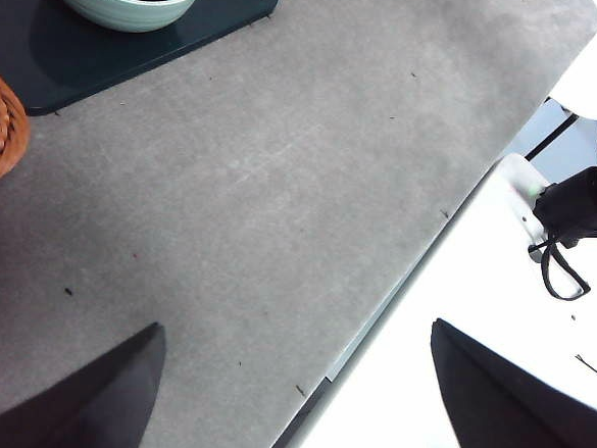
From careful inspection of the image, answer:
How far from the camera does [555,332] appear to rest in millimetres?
439

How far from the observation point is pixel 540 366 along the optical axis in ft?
1.360

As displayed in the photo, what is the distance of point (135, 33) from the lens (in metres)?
0.356

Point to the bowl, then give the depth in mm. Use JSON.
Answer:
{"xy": [129, 17], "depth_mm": 317}

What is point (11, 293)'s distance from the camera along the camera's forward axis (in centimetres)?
26.2

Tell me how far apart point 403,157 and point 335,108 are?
0.080 metres

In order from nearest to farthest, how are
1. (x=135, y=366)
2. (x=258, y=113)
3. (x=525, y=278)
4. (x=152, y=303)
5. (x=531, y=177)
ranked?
(x=135, y=366)
(x=152, y=303)
(x=258, y=113)
(x=525, y=278)
(x=531, y=177)

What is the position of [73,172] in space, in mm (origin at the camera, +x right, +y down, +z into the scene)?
(-145, -33, 301)

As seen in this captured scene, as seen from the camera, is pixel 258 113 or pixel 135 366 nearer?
pixel 135 366

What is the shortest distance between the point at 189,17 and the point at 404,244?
0.262 m

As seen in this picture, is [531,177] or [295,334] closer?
[295,334]

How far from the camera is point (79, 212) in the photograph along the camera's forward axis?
0.293 metres

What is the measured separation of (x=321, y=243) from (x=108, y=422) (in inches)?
10.90

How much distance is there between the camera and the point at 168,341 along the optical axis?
288mm

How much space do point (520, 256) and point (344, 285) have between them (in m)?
0.208

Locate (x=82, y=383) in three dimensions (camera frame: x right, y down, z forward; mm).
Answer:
(-41, 31, 89)

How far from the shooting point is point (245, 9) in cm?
41.5

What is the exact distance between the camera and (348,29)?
475 millimetres
